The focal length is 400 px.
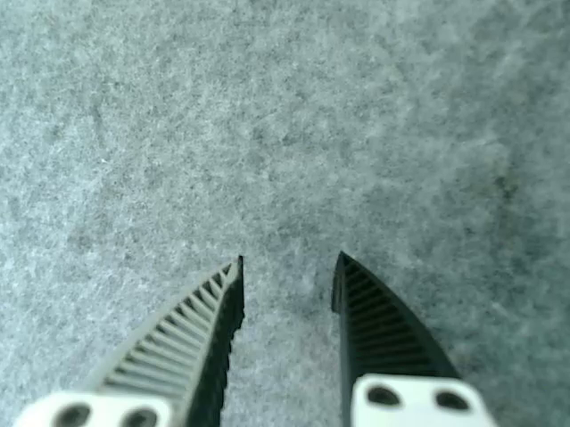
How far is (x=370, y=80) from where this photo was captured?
4.92 inches

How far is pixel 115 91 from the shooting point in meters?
0.135

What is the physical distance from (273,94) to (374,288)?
6.7cm

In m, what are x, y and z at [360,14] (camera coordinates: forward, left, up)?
(0.123, -0.023, 0.060)

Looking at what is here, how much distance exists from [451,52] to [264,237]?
0.080m

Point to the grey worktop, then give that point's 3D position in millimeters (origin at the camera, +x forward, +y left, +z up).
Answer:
[266,106], at (130, 6, 34)

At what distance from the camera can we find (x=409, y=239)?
12.6 centimetres

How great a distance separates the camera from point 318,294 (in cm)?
13.3

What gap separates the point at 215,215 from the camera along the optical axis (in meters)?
0.136

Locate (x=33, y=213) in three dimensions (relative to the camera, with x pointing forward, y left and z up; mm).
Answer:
(145, 90, 0)

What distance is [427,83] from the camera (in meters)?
0.123

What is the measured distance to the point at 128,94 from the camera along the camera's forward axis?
135 mm

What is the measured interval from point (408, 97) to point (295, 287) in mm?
69

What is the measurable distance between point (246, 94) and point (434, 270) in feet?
0.263

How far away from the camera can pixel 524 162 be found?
122mm
